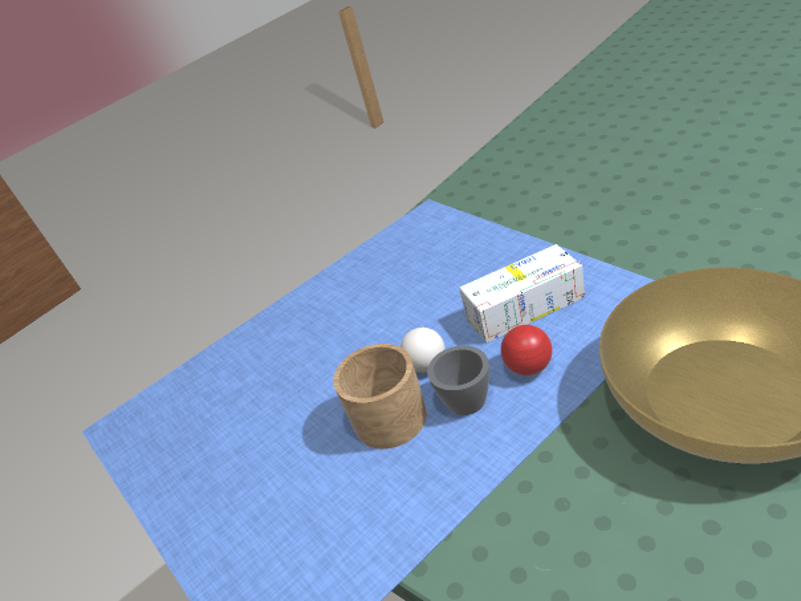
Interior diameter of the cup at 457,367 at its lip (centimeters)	4.0
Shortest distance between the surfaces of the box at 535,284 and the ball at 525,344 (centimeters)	2.8
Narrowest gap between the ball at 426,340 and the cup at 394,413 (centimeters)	1.4
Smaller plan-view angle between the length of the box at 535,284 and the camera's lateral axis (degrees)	21
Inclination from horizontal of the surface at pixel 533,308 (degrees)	90
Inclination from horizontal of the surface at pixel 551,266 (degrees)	0
